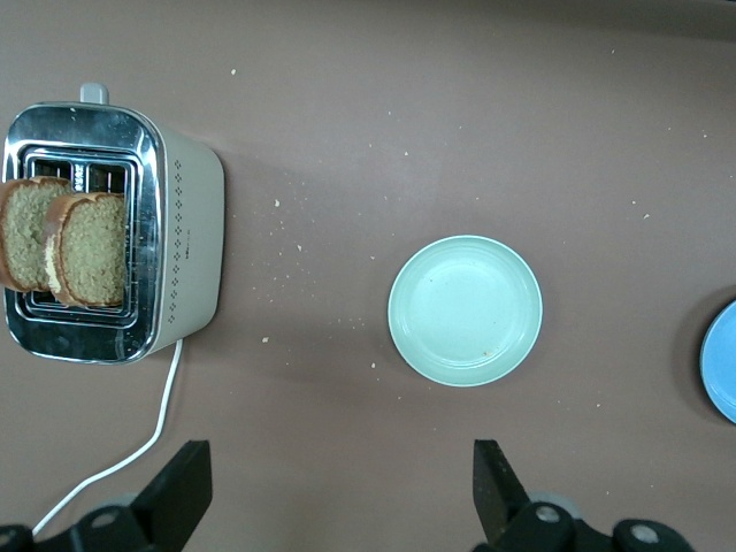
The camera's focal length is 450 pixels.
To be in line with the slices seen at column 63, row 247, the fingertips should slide 0.252 meters left.
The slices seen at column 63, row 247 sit 0.376 meters from the camera.
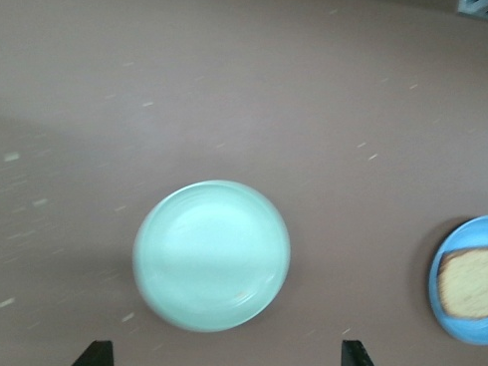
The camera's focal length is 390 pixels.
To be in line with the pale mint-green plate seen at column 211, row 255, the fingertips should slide 0.047 meters left.
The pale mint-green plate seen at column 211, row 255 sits 0.526 meters from the camera.
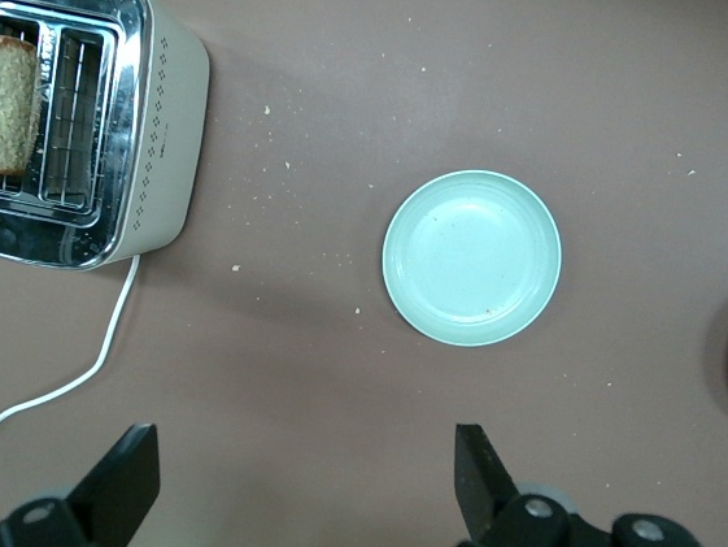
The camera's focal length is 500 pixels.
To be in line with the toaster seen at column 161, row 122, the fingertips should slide 0.148 meters left.
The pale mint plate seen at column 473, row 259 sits 0.574 meters from the camera.
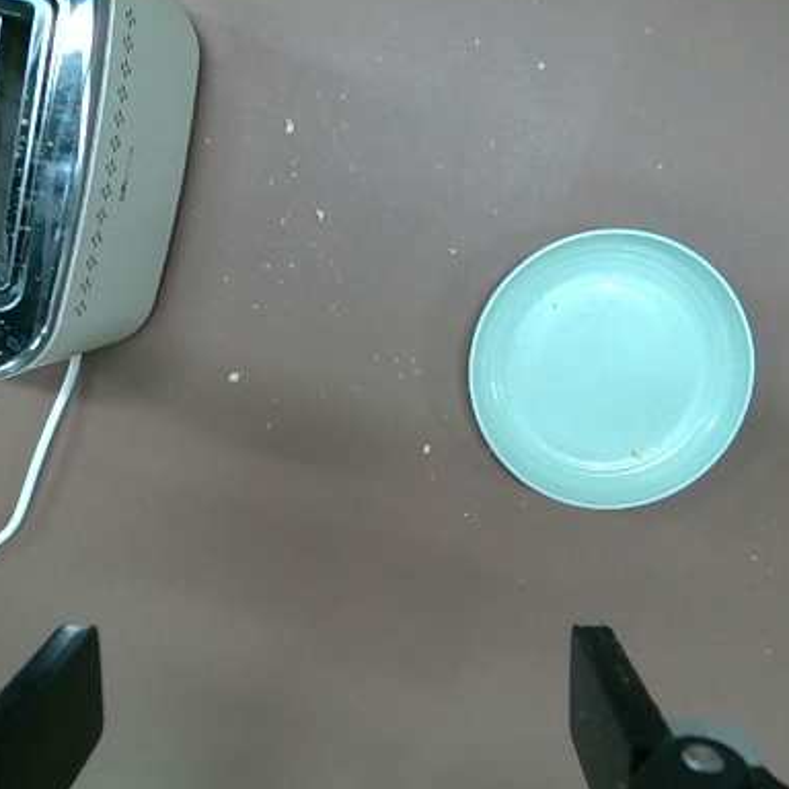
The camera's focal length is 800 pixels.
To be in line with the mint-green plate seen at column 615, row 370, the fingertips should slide 0.172 meters right.
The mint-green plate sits 0.570 meters from the camera.
